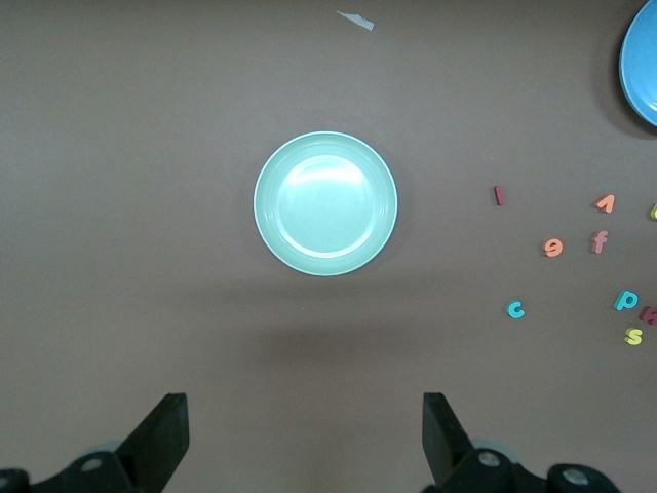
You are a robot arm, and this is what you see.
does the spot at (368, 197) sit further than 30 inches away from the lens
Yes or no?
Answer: No.
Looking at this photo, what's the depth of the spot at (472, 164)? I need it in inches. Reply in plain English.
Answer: Depth: 22.3 inches.
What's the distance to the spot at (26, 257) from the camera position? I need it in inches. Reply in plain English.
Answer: I'd estimate 22.8 inches.
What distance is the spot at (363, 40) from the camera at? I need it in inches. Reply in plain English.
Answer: The camera is 21.5 inches from the spot at (363, 40).
